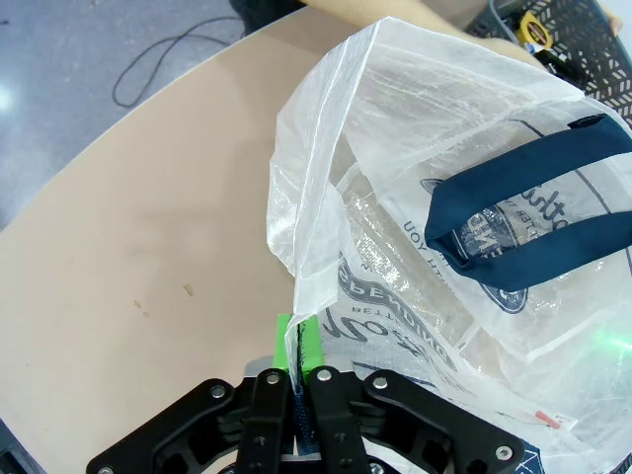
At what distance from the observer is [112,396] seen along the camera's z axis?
33.4 centimetres

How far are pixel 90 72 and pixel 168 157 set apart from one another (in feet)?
3.814

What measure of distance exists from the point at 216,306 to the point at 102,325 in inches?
5.21

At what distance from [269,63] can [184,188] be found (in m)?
0.154

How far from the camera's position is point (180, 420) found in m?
0.084

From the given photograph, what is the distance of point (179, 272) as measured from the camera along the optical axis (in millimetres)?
338

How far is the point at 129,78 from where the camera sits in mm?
1088

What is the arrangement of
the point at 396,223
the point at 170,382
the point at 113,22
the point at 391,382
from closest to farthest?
the point at 391,382
the point at 396,223
the point at 170,382
the point at 113,22

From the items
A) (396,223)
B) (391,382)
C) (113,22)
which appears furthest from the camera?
(113,22)

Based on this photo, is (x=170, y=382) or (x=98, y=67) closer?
(x=170, y=382)

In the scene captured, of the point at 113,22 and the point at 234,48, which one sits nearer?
the point at 234,48

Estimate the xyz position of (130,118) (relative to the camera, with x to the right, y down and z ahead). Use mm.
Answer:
(-190, -126, 320)

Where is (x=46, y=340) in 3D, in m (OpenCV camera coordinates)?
(-0.309, 0.113, 0.318)

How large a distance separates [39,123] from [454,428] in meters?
1.553

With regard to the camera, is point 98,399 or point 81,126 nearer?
point 98,399

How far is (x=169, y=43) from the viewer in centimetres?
110.1

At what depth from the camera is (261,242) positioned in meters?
0.348

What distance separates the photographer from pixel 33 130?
1.038 metres

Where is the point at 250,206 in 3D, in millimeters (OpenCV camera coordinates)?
(-64, -34, 345)

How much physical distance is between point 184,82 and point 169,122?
45 mm

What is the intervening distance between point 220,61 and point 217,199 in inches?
5.73

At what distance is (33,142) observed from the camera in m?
1.042

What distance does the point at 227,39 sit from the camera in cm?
113.0
